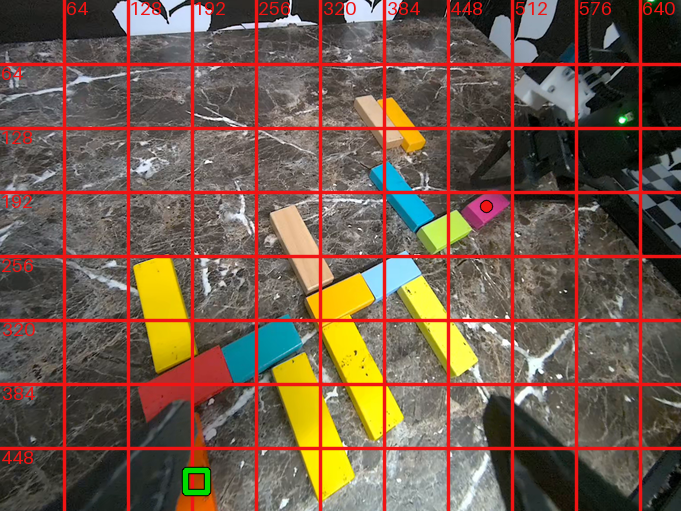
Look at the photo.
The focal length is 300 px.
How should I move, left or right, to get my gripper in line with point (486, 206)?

right

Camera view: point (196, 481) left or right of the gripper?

left

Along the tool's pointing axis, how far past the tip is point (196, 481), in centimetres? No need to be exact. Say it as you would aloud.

five centimetres

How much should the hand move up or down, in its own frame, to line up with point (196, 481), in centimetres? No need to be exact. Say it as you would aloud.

down by fourteen centimetres

